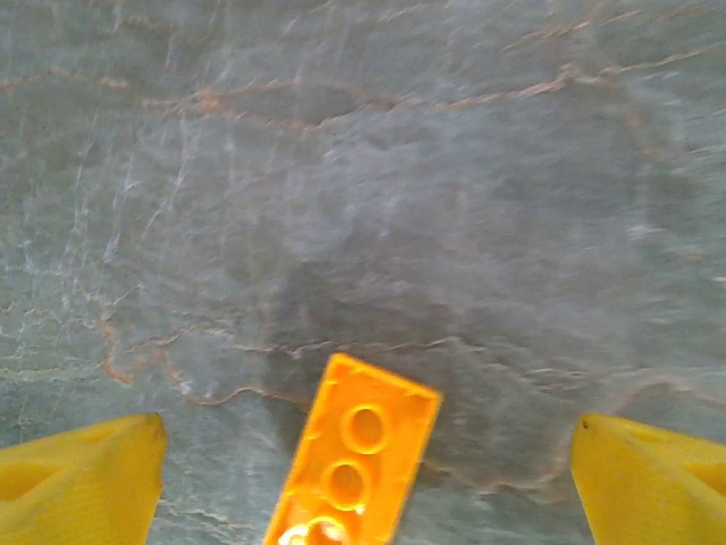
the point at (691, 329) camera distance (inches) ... 4.7
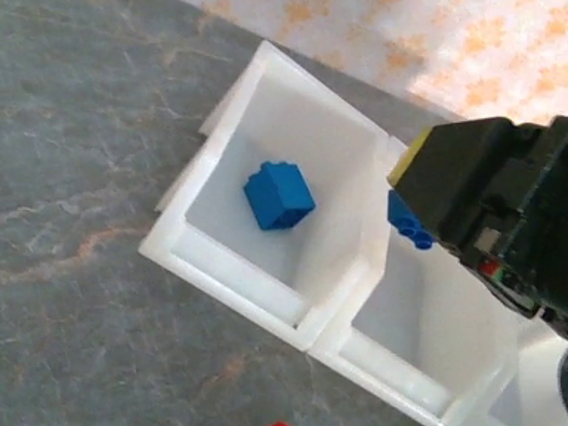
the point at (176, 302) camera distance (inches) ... 13.9
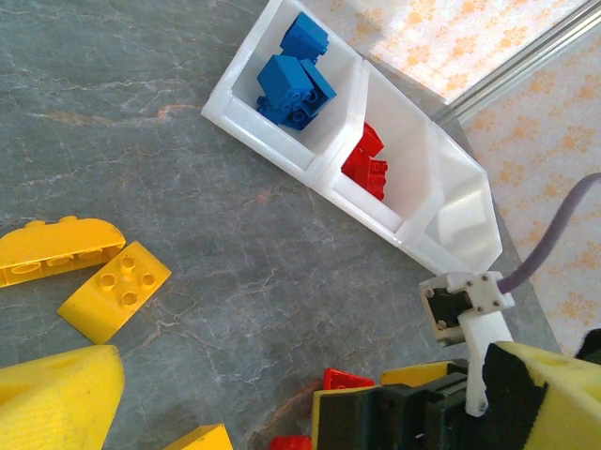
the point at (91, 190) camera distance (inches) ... 9.9
